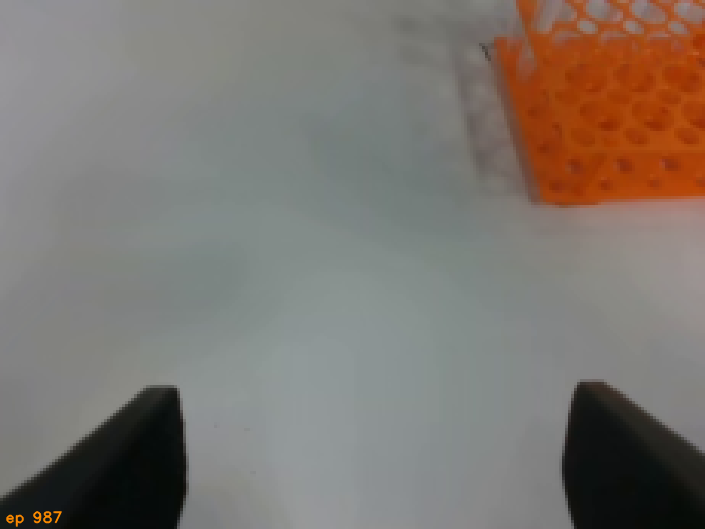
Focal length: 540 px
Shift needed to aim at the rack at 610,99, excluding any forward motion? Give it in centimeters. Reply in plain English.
The horizontal and vertical correction to target the rack at 610,99 is 15.4 centimeters to the right and 4.0 centimeters up.
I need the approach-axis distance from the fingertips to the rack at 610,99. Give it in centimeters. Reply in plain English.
Moving straight along its axis, the tool tip reaches the level of the rack at 610,99 after 24.0 centimeters.
